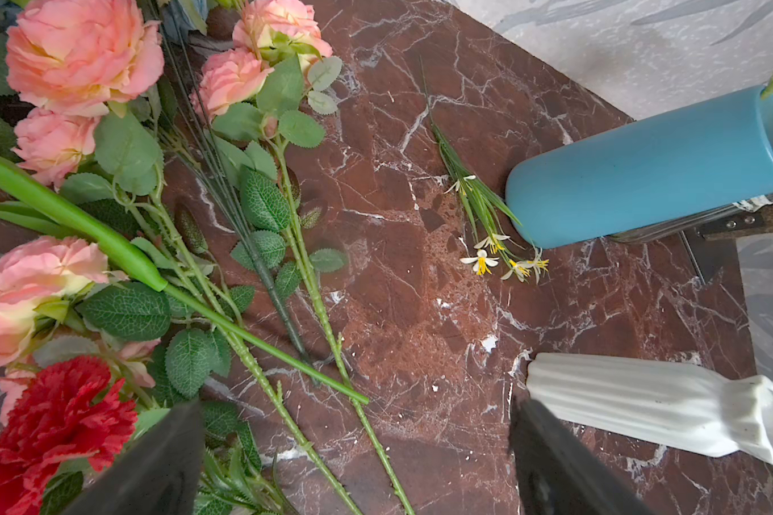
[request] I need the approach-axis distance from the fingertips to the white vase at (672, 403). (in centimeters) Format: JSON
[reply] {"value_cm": 12.7}
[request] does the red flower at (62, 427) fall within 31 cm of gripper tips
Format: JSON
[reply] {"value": true}
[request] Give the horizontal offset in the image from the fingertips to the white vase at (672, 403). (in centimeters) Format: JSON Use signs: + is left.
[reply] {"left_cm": -23.4}
